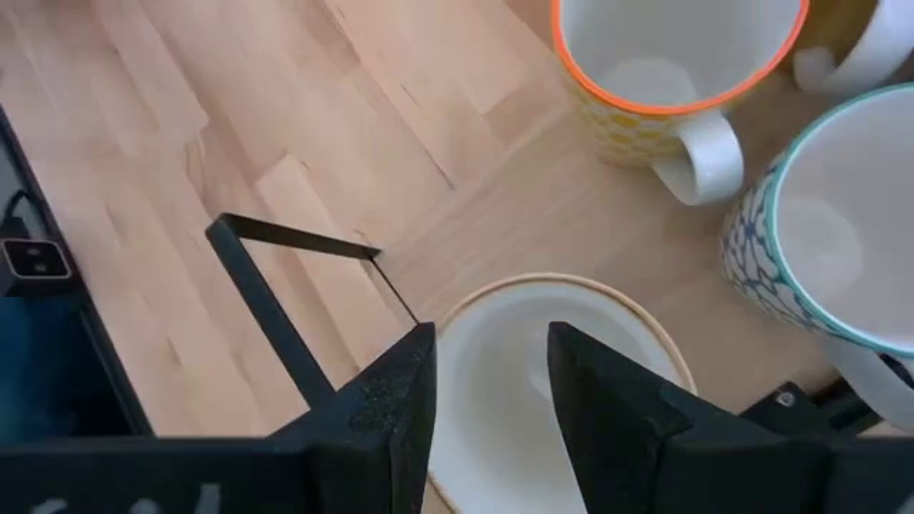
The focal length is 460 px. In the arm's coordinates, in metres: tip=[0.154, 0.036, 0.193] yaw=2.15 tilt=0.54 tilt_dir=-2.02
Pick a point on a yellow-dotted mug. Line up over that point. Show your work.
Yellow-dotted mug: pixel (664, 57)
Where the gripper would land: (563, 318)
Offset right in the image ~ 0.061 m
Offset up in the image ~ 0.146 m
Image right, in the arm's axes = (cos(yaw), sin(yaw)) = (cos(2.15), sin(2.15)) = (-0.547, 0.837)
Image up, in the arm's axes = (-sin(yaw), cos(yaw)) = (-0.837, -0.547)
Move = offset right * image right + offset up * image up = 0.061 * (-0.547, 0.837) + 0.146 * (-0.837, -0.547) = (-0.156, -0.029) m
Target = tip + move = (0.154, 0.036) + (-0.156, -0.029) = (-0.002, 0.007) m
Length of the move = sqrt((-0.156)**2 + (-0.029)**2) = 0.159 m
Lined up to begin with (within 0.02 m)? 0.159 >= 0.02, so no
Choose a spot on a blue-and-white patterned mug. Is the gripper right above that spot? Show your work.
Blue-and-white patterned mug: pixel (817, 243)
Where the gripper would land: (563, 318)
Offset right in the image ~ 0.130 m
Offset up in the image ~ 0.040 m
Image right, in the arm's axes = (cos(yaw), sin(yaw)) = (cos(2.15), sin(2.15)) = (-0.547, 0.837)
Image up, in the arm's axes = (-sin(yaw), cos(yaw)) = (-0.837, -0.547)
Move = offset right * image right + offset up * image up = 0.130 * (-0.547, 0.837) + 0.040 * (-0.837, -0.547) = (-0.105, 0.087) m
Target = tip + move = (0.154, 0.036) + (-0.105, 0.087) = (0.049, 0.123) m
Length of the move = sqrt((-0.105)**2 + 0.087**2) = 0.136 m
Lined up (within 0.02 m)? 0.136 >= 0.02, so no
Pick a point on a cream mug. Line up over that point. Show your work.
Cream mug: pixel (500, 464)
Where the gripper would land: (563, 318)
Offset right in the image ~ -0.012 m
Offset up in the image ~ -0.048 m
Image right, in the arm's axes = (cos(yaw), sin(yaw)) = (cos(2.15), sin(2.15)) = (-0.547, 0.837)
Image up, in the arm's axes = (-sin(yaw), cos(yaw)) = (-0.837, -0.547)
Move = offset right * image right + offset up * image up = -0.012 * (-0.547, 0.837) + (-0.048) * (-0.837, -0.547) = (0.047, 0.016) m
Target = tip + move = (0.154, 0.036) + (0.047, 0.016) = (0.201, 0.052) m
Length of the move = sqrt(0.047**2 + 0.016**2) = 0.050 m
Lined up to begin with (within 0.02 m)? 0.050 >= 0.02, so no
